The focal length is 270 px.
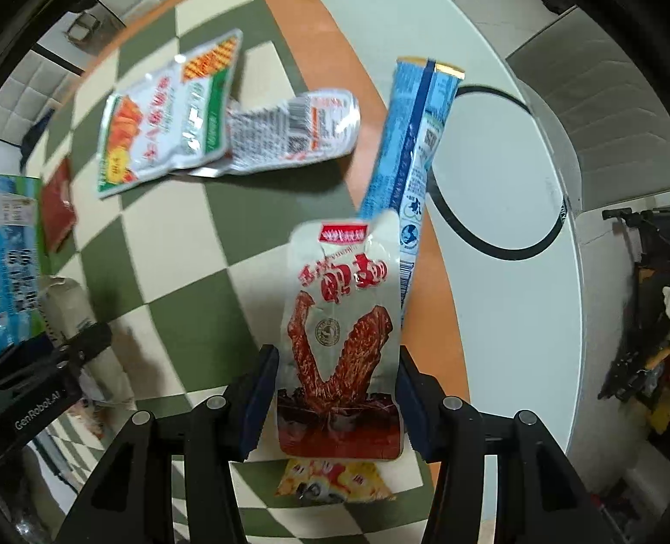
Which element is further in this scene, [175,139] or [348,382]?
[175,139]

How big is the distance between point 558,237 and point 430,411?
0.172m

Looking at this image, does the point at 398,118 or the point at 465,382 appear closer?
the point at 398,118

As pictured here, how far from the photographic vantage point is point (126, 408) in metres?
0.178

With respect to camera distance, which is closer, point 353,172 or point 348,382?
point 348,382

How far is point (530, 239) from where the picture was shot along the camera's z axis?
14.7 centimetres

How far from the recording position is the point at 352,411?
96 mm

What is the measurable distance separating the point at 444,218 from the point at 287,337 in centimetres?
11.3

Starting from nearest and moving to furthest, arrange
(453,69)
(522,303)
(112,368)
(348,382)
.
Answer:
1. (348,382)
2. (453,69)
3. (522,303)
4. (112,368)

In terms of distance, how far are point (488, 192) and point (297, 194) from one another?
121mm

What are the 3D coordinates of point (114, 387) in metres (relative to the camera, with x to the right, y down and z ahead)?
(-0.219, 0.112, 0.176)

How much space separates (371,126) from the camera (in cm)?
14.1

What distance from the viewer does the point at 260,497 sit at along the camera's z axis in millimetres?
180

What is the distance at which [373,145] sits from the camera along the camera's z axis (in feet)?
0.469

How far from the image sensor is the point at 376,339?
0.099 m

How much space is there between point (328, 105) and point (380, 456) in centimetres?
18.1

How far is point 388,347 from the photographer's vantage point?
0.098 meters

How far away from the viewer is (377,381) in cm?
9.7

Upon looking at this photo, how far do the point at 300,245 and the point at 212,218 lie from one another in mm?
79

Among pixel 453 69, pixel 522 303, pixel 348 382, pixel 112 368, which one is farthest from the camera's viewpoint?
pixel 112 368

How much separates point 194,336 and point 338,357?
0.118 m

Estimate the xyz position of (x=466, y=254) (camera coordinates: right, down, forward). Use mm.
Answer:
(82, -11, 151)

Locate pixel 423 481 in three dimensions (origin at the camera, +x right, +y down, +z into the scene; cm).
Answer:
(7.7, 17.9, 16.7)
